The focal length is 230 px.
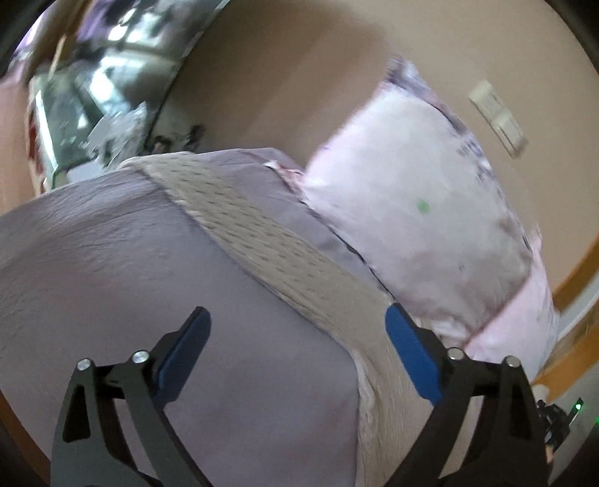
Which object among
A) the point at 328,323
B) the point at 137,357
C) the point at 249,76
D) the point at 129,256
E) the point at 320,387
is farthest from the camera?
the point at 249,76

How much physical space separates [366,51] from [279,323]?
570 mm

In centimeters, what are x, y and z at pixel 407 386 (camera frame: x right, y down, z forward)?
(14.8, 19.2, 24.5)

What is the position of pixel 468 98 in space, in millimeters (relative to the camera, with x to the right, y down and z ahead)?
(393, -336, 344)

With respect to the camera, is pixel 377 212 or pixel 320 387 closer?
pixel 320 387

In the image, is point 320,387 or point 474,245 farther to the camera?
point 474,245

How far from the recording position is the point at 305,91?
0.462 metres

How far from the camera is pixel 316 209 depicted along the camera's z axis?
39.0 centimetres

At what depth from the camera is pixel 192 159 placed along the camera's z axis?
0.264 m

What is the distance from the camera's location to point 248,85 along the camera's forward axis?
50.0cm

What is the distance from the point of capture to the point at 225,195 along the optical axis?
0.855ft

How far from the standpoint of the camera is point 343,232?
1.246 feet

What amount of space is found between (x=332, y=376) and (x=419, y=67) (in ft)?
1.975

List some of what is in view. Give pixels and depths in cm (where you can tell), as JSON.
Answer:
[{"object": "lilac bed sheet", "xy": [131, 270], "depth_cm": 13.9}, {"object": "pale pink pillow", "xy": [412, 210], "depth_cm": 33.4}, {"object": "beige wall", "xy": [300, 75], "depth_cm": 44.8}, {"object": "beige textured cloth strip", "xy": [262, 236], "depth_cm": 26.0}, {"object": "wall switch plate", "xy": [498, 116]}]

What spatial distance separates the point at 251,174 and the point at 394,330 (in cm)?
30.8

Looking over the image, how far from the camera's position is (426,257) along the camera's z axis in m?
0.342

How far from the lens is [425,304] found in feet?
1.221

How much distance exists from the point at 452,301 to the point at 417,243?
0.148m
